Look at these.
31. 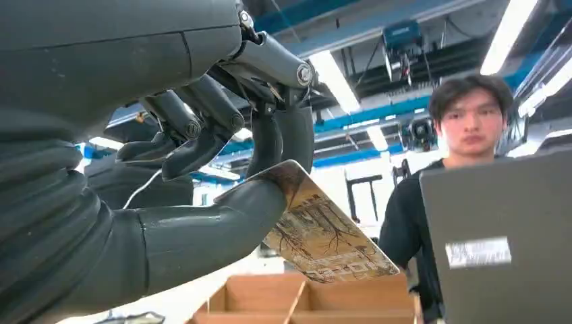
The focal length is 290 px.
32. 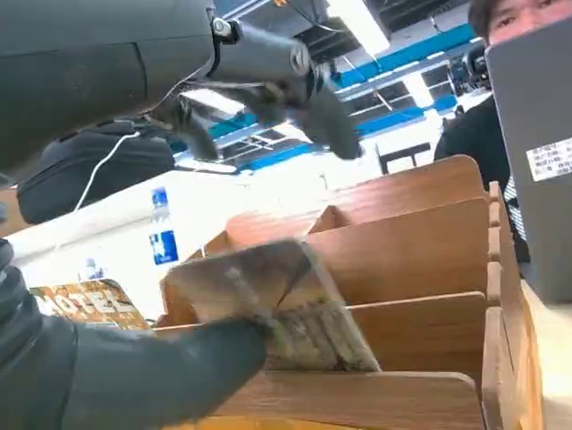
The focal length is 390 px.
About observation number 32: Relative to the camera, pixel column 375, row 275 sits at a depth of twenty-two centimetres.
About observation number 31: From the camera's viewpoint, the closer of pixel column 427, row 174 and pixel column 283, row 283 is pixel column 283, row 283.
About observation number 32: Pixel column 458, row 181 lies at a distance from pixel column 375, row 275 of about seven centimetres.
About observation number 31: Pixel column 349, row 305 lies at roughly twenty-five centimetres from the camera.
